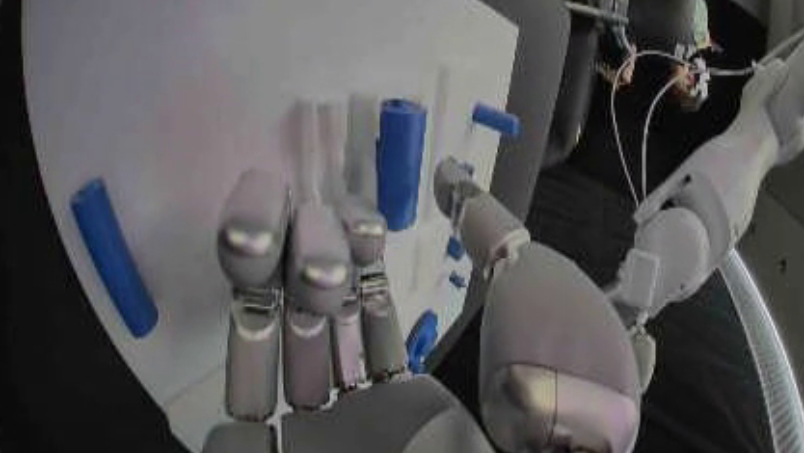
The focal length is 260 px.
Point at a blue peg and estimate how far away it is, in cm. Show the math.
Pixel: (400, 162)
Edge pixels: (376, 162), (420, 167)
Size in pixels = sqrt((420 - 376)^2 + (167 - 162)^2) = 44 px
Physical size: about 2.4 cm
Distance = focal length * physical size / size in pixels = 260 * 2.4 / 44 = 14.2 cm
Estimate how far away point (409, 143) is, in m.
0.13
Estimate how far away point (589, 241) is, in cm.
167.6
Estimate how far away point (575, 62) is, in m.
1.04
